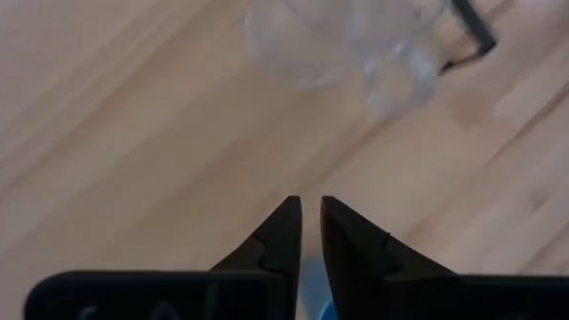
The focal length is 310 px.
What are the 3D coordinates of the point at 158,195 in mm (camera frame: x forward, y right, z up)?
(170, -69, -19)

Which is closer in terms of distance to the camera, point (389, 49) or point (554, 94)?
point (389, 49)

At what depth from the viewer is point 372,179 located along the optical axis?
13.83 inches

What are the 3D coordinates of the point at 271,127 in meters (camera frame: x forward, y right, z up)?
(0.180, -0.007, 0.019)

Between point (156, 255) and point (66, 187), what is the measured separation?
0.06m

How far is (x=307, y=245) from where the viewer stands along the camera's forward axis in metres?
0.34

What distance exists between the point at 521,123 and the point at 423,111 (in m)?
0.14

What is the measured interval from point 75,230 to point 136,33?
0.359ft

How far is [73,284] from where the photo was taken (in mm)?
34

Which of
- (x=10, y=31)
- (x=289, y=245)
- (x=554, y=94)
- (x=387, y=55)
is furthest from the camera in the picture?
(x=554, y=94)

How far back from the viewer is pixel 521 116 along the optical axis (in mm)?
387

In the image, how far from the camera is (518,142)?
38.7 centimetres

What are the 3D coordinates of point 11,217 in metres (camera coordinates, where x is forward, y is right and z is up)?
(0.157, -0.139, -0.029)

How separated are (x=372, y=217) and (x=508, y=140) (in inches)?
8.03

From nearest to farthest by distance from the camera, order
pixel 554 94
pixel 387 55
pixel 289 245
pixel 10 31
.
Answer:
pixel 289 245 < pixel 10 31 < pixel 387 55 < pixel 554 94

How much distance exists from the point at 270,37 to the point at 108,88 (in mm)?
92

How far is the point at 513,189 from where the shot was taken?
386 mm

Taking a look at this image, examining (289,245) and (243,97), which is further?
(243,97)

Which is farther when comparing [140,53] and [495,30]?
[495,30]

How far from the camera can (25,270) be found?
0.521 ft

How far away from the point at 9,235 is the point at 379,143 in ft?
1.05

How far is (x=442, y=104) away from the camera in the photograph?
367 millimetres

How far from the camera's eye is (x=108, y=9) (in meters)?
0.16
